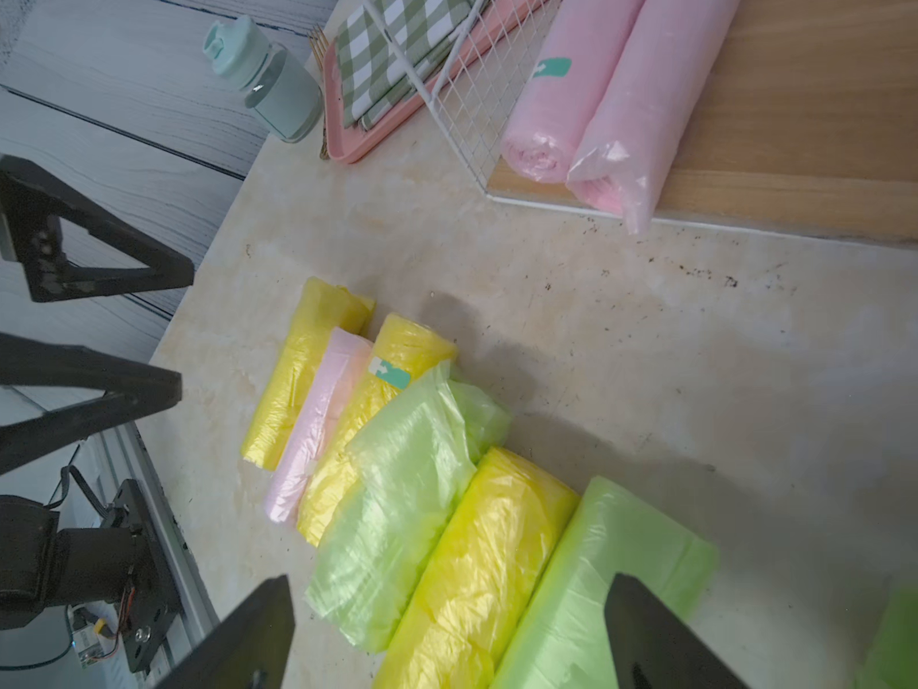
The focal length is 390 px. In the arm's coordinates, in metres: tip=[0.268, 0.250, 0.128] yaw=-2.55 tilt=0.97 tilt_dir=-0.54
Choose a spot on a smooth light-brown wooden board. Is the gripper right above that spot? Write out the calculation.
Smooth light-brown wooden board: pixel (847, 132)
Where the gripper would land: (553, 566)
Offset right in the image ≈ 0.138 m
Offset up in the image ≈ 0.165 m
Image right, in the arm's axes = (cos(yaw), sin(yaw)) = (cos(-2.55), sin(-2.55)) = (-0.830, -0.558)
Image up, in the arm's axes = (-sin(yaw), cos(yaw)) = (0.558, -0.830)
Move = offset right * image right + offset up * image up = 0.138 * (-0.830, -0.558) + 0.165 * (0.558, -0.830) = (-0.022, -0.214) m
Goal = tip + move = (0.268, 0.250) + (-0.022, -0.214) = (0.246, 0.036) m
Distance to move = sqrt((-0.022)^2 + (-0.214)^2) = 0.215 m
Lined up (within 0.02 m)? 0.215 >= 0.02, so no
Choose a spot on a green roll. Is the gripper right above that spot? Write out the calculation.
Green roll: pixel (622, 537)
Where the gripper would land: (553, 566)
Offset right in the image ≈ 0.027 m
Offset up in the image ≈ 0.010 m
Image right, in the arm's axes = (cos(yaw), sin(yaw)) = (cos(-2.55), sin(-2.55)) = (-0.830, -0.558)
Image up, in the arm's axes = (-sin(yaw), cos(yaw)) = (0.558, -0.830)
Move = offset right * image right + offset up * image up = 0.027 * (-0.830, -0.558) + 0.010 * (0.558, -0.830) = (-0.017, -0.023) m
Goal = tip + move = (0.268, 0.250) + (-0.017, -0.023) = (0.251, 0.227) m
Distance to move = sqrt((-0.017)^2 + (-0.023)^2) = 0.029 m
Lined up (within 0.02 m)? 0.029 >= 0.02, so no
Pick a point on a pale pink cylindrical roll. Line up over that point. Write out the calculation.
Pale pink cylindrical roll: pixel (342, 367)
Where the gripper would land: (553, 566)
Offset right in the image ≈ -0.132 m
Offset up in the image ≈ 0.105 m
Image right, in the arm's axes = (cos(yaw), sin(yaw)) = (cos(-2.55), sin(-2.55)) = (-0.830, -0.558)
Image up, in the arm's axes = (-sin(yaw), cos(yaw)) = (0.558, -0.830)
Move = offset right * image right + offset up * image up = -0.132 * (-0.830, -0.558) + 0.105 * (0.558, -0.830) = (0.168, -0.013) m
Goal = tip + move = (0.268, 0.250) + (0.168, -0.013) = (0.436, 0.237) m
Distance to move = sqrt(0.168^2 + (-0.013)^2) = 0.169 m
Lined up already (within 0.02 m)? 0.169 >= 0.02, so no
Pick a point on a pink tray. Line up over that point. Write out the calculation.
Pink tray: pixel (350, 142)
Where the gripper would land: (553, 566)
Offset right in the image ≈ -0.191 m
Offset up in the image ≈ 0.363 m
Image right, in the arm's axes = (cos(yaw), sin(yaw)) = (cos(-2.55), sin(-2.55)) = (-0.830, -0.558)
Image up, in the arm's axes = (-sin(yaw), cos(yaw)) = (0.558, -0.830)
Move = offset right * image right + offset up * image up = -0.191 * (-0.830, -0.558) + 0.363 * (0.558, -0.830) = (0.361, -0.195) m
Goal = tip + move = (0.268, 0.250) + (0.361, -0.195) = (0.629, 0.055) m
Distance to move = sqrt(0.361^2 + (-0.195)^2) = 0.410 m
Lined up already (within 0.02 m)? 0.410 >= 0.02, so no
